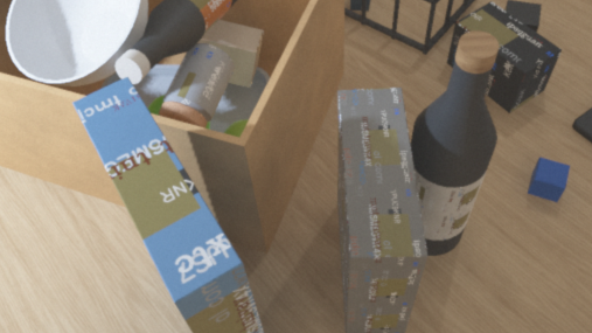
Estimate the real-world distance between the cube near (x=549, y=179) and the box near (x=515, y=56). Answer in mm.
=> I'd say 161 mm.
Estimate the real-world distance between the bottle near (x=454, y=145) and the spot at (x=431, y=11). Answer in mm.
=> I'd say 335 mm.
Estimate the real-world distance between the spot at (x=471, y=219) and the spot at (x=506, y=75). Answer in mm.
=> I'd say 194 mm.
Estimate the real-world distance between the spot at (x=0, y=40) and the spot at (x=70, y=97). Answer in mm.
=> I'd say 241 mm.
